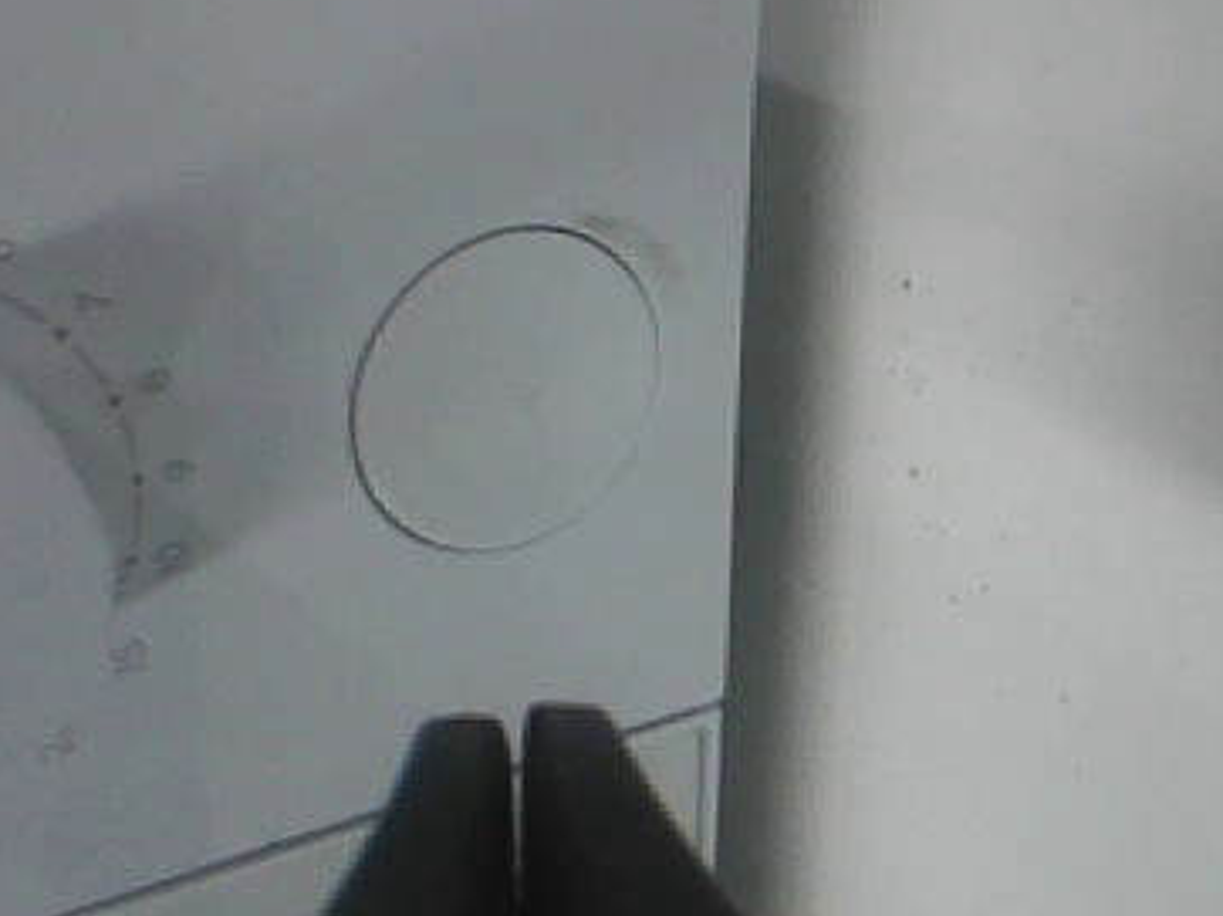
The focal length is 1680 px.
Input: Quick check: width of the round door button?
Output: I'd estimate 3.6 cm.
